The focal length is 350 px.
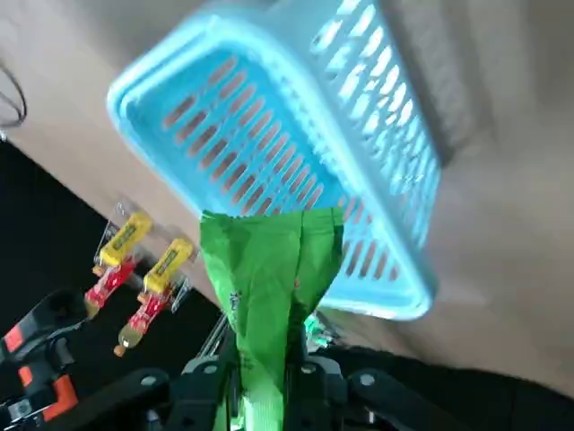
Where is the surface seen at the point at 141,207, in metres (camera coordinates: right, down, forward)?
(-0.448, -0.028, 1.054)

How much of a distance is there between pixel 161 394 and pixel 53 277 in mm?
1354

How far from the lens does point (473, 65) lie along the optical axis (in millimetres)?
310

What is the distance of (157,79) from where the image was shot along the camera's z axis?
25.3 centimetres

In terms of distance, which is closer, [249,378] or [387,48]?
[249,378]

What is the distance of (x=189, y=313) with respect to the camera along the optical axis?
1405 mm

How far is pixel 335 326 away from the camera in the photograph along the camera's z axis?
102.5cm

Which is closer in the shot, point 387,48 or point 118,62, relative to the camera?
point 387,48

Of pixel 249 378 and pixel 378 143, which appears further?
pixel 378 143

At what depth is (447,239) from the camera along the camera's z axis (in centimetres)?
50.6

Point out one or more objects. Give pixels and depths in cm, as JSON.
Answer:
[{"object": "snack", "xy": [270, 287], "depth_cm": 12.6}]

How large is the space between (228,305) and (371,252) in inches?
11.71

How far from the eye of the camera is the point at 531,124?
1.069 feet

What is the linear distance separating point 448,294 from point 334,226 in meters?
0.56

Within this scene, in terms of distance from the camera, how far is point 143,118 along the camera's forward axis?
0.31 m

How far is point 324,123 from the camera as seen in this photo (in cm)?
19.4

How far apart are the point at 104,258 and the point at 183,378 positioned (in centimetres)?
102.3

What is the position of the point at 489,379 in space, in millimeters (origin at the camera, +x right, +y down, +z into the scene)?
(451, 364, 772)
